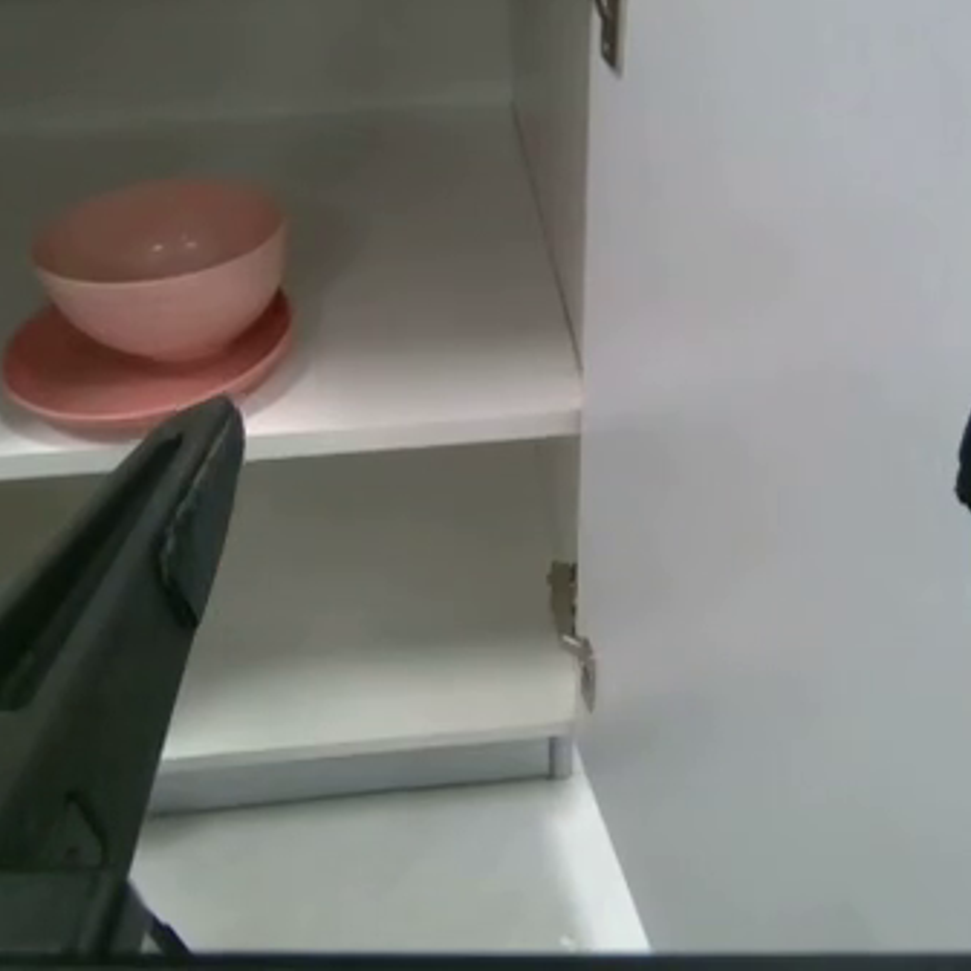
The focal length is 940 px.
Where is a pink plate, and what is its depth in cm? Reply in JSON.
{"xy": [99, 391], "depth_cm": 51.4}
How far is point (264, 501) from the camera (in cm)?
80.6
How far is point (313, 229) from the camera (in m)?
0.65
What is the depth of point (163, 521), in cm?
9.9
